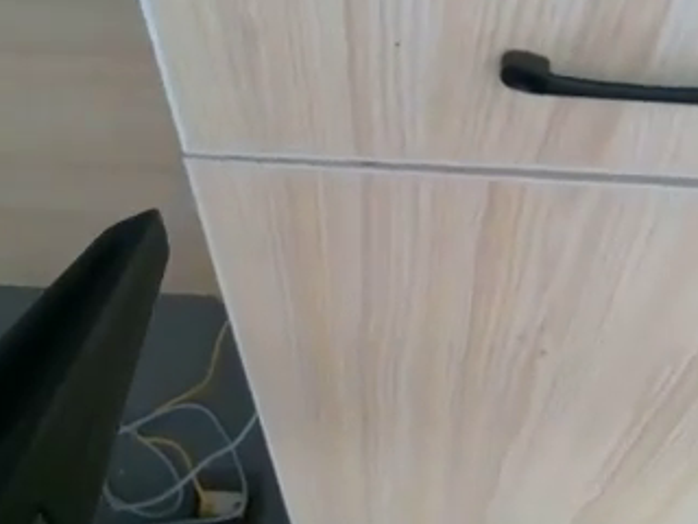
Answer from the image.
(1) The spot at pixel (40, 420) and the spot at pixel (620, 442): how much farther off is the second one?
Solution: 0.53 metres
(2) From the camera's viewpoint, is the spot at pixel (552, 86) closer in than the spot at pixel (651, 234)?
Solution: yes
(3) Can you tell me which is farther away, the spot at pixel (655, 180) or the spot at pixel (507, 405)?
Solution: the spot at pixel (507, 405)
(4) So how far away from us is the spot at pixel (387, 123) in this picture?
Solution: 0.34 metres
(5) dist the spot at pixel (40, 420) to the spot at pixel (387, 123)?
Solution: 0.28 metres
